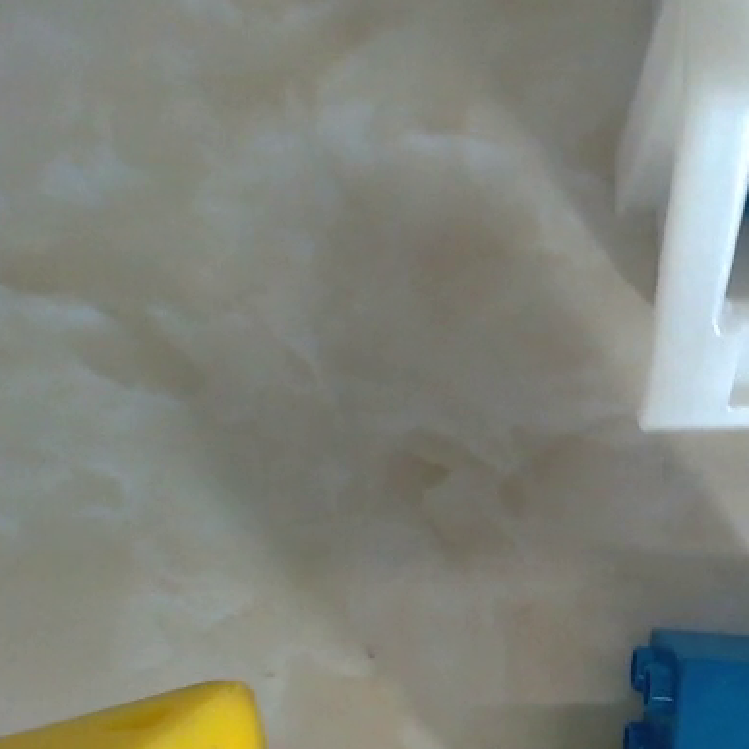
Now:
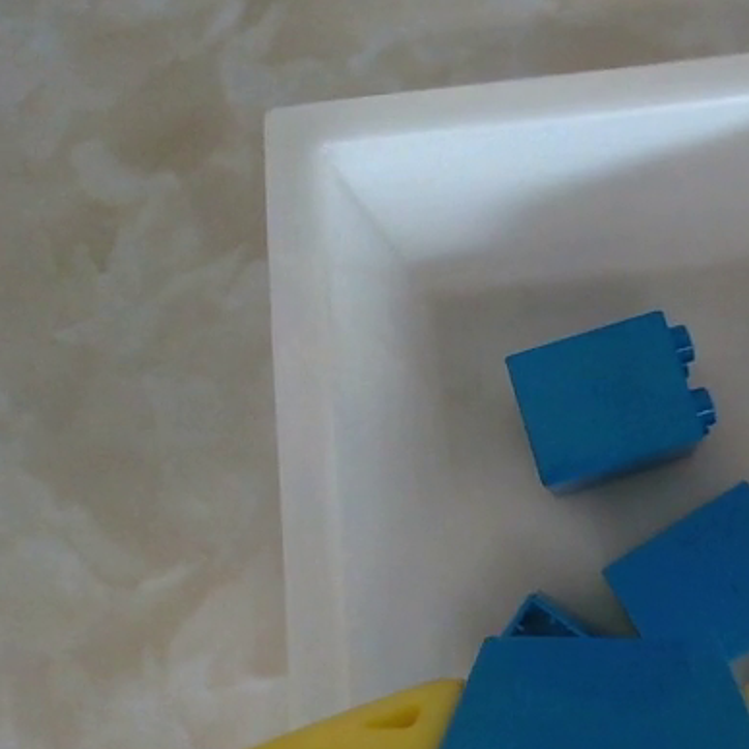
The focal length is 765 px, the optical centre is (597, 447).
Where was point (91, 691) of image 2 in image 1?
[216, 127]
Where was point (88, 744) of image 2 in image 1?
[210, 186]
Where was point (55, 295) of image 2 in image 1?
out of view
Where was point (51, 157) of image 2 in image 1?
out of view
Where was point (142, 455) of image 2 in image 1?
out of view
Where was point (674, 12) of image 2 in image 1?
out of view
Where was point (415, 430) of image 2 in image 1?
out of view
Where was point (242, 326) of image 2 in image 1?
out of view
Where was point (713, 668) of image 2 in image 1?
on the gripper
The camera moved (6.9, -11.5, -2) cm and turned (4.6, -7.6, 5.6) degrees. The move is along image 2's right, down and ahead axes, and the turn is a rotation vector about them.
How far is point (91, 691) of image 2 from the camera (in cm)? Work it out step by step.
Match in image 1: (216, 127)
Lens distortion: small
Without the rotation = (216, 127) rotated by (-4.6, 7.6, -5.6) degrees = (320, 243)
Parallax in y = 243 - 691 = -448 px
Pixels from centre = 243 - 447 = -204 px
Depth = (focal length · move down - pixels from centre · move ahead) / parallax = (765 · (-11.5) - (-204) · (-2)) / (-448) = (-8797.5 - 408) / (-448) = -9205.5 / (-448) = 20.5 cm
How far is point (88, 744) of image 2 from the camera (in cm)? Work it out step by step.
Match in image 1: (210, 186)
Lens distortion: too large to triangulate
Depth ≈ 20.1 cm
